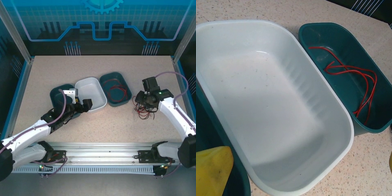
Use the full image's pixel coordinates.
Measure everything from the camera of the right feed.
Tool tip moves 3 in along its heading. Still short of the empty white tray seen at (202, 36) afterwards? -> Yes.
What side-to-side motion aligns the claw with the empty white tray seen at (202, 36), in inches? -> 5.7 in left.
